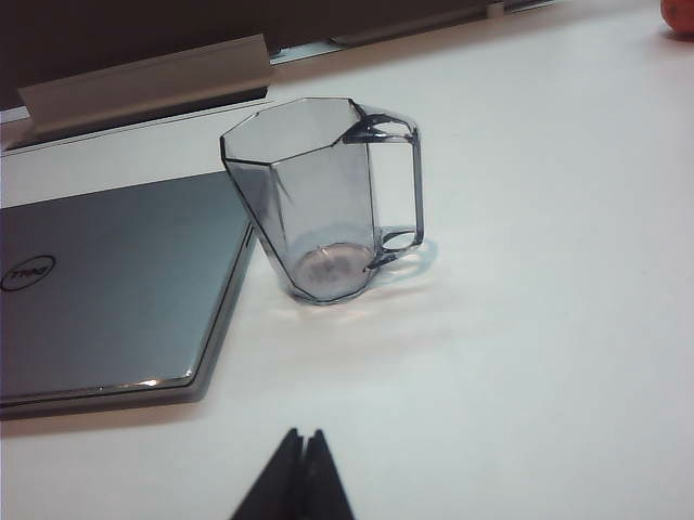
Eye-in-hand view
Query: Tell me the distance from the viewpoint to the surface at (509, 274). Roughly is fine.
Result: 0.29 m
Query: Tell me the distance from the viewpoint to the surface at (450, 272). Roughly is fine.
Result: 0.30 m
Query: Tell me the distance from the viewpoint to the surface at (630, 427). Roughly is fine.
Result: 0.20 m
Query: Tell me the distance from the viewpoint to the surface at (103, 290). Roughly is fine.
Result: 0.33 m
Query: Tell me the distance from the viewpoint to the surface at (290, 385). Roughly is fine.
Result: 0.26 m
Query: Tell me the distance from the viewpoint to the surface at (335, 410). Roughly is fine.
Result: 0.24 m
